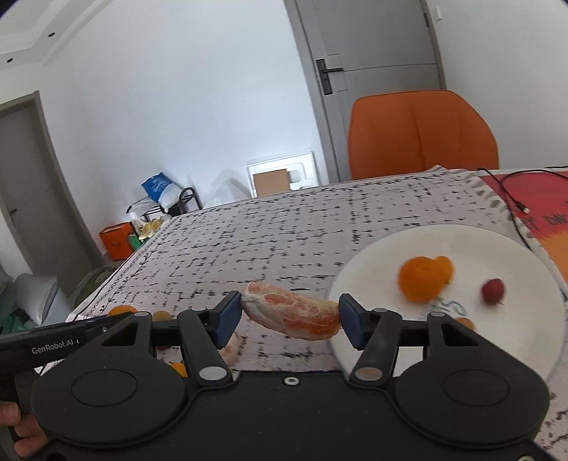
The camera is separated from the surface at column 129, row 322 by 3.0 inches.
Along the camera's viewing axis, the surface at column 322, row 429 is 1.6 inches out.
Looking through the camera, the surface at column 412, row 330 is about 3.2 inches away.
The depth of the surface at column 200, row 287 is 12.5 inches.
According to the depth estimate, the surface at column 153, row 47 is 53.7 inches from the camera.
